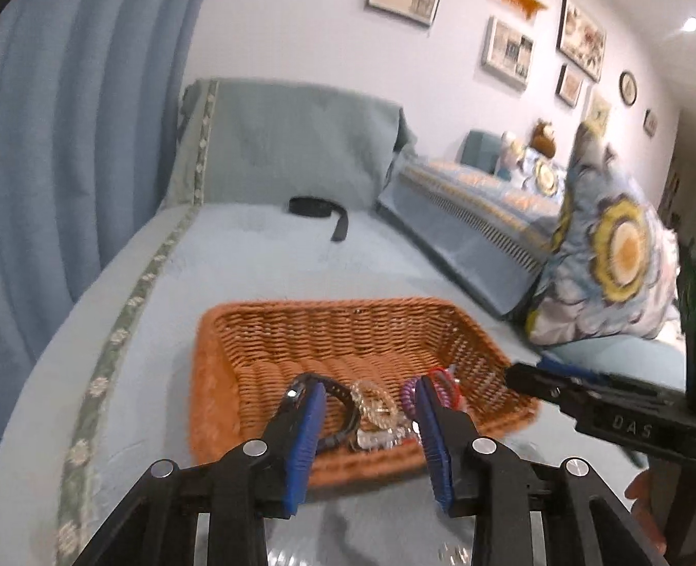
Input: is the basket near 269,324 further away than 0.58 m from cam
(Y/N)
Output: N
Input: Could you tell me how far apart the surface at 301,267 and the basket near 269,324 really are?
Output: Somewhere around 0.264 m.
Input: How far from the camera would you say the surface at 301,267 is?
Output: Around 0.566 m.
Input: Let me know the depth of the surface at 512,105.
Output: 1.261 m from the camera.
